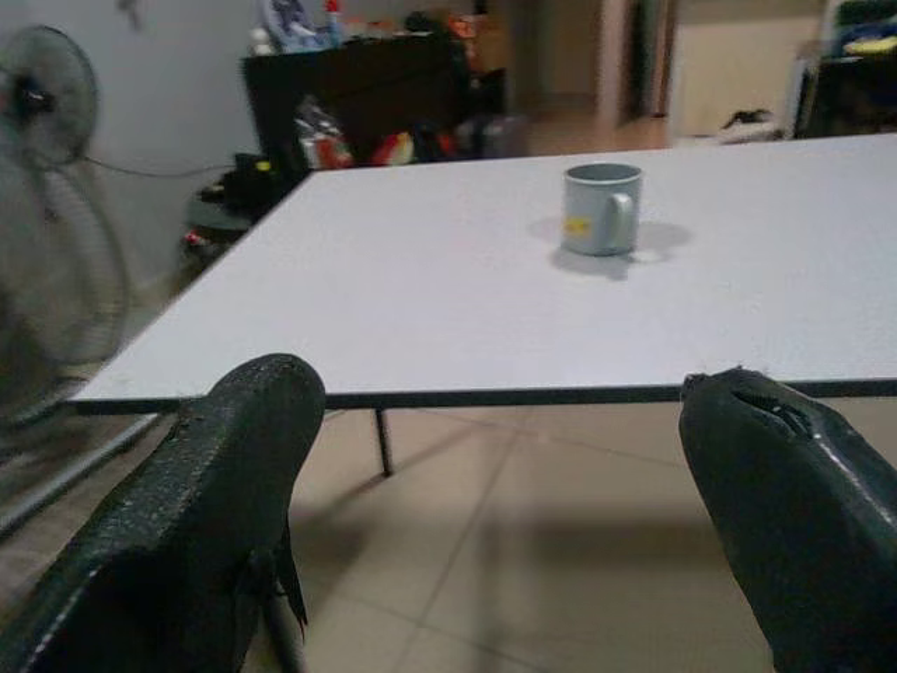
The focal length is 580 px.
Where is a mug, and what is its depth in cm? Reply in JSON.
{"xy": [604, 208], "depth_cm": 49.9}
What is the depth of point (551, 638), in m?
0.846
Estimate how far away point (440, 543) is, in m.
0.995
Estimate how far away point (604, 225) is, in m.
0.507
